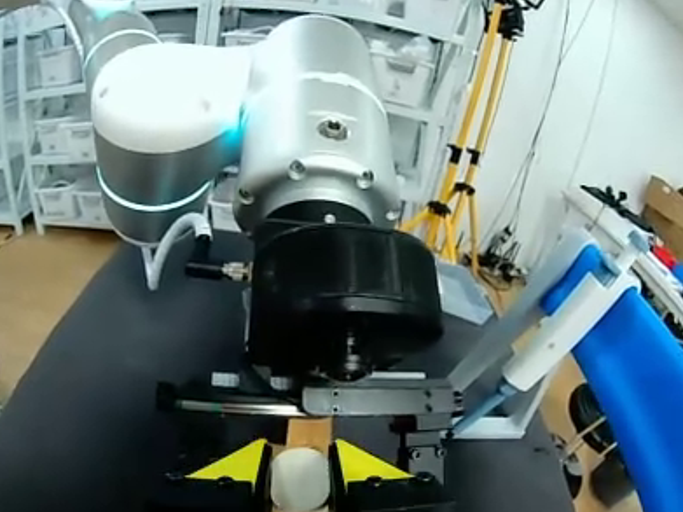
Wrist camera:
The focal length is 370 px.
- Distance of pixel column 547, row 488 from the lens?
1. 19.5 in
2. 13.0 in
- 2. 13.0 in
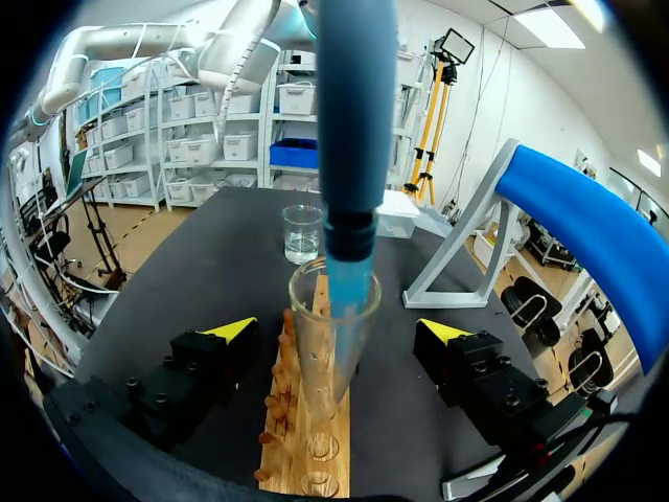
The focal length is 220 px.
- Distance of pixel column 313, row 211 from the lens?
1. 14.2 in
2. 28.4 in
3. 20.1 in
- 1. 14.2 in
